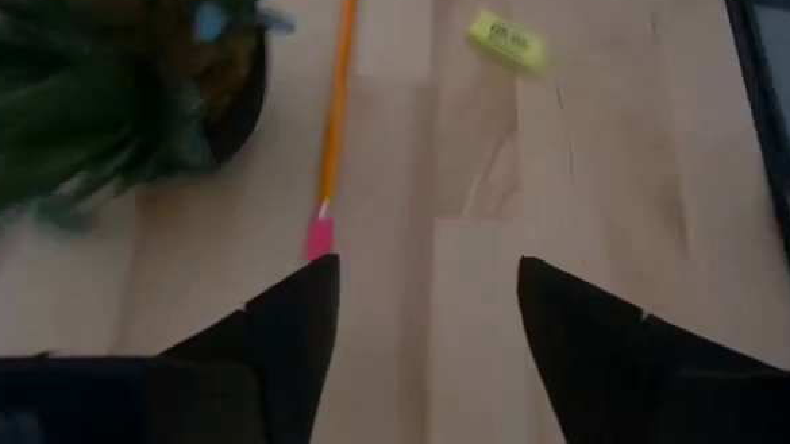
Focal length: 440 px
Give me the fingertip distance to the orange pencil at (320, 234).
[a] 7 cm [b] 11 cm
b
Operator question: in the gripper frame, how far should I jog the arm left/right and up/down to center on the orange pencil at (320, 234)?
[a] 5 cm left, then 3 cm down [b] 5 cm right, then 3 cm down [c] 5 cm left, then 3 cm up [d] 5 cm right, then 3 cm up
a
